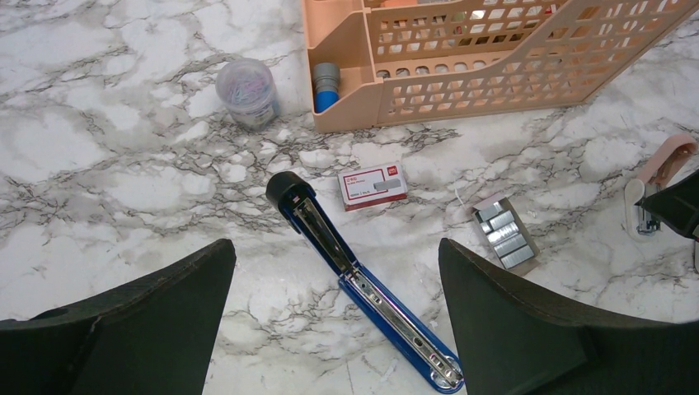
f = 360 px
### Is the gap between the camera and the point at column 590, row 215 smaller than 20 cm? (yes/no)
no

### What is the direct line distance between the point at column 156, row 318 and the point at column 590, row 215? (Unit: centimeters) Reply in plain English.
Approximately 43.0 cm.

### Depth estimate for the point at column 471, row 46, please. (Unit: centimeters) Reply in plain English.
It's roughly 41.9 cm from the lens.

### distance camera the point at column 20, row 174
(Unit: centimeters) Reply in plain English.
It's 39.0 cm away.

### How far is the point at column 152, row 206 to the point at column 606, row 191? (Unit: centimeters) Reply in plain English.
Looks like 49.8 cm.

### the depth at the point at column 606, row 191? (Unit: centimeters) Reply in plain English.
Approximately 39.4 cm.

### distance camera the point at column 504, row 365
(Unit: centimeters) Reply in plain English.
8.7 cm or so.

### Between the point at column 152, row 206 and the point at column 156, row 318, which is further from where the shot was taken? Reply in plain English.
The point at column 152, row 206 lies farther out.

